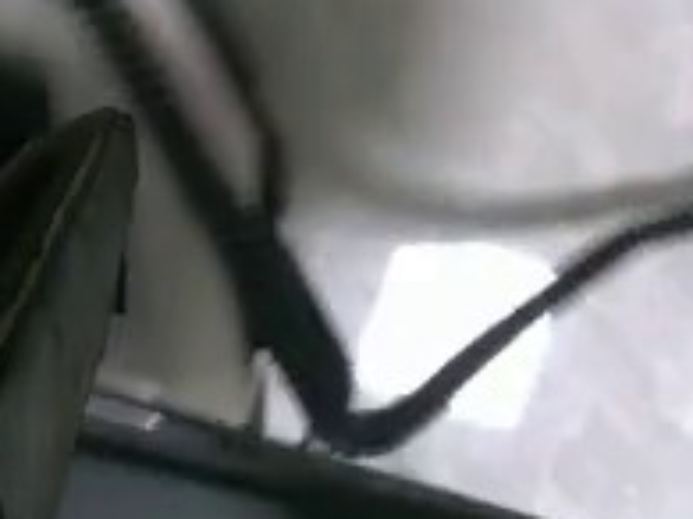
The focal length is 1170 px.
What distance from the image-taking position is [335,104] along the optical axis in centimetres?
77.1

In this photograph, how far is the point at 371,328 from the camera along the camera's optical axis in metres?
0.818

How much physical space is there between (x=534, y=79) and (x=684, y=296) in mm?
192

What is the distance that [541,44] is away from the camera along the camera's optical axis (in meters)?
0.743

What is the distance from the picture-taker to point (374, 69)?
0.761 m

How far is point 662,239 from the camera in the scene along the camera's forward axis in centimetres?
79.2

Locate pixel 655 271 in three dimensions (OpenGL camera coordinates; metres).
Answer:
(0.216, -0.009, -0.800)

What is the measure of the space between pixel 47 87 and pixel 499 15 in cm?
31.8

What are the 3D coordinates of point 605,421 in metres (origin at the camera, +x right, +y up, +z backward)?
(0.189, -0.117, -0.843)

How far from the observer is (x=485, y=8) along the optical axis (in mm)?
737

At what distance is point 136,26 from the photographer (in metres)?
0.519

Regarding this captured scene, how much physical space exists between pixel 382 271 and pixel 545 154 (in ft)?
0.450

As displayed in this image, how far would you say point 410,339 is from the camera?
82.2 centimetres

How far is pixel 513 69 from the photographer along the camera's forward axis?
0.750 meters

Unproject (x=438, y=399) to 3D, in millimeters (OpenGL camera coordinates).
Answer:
(67, -98, -832)

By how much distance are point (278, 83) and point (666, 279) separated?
0.297 m

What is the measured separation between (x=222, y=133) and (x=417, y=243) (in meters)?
0.277
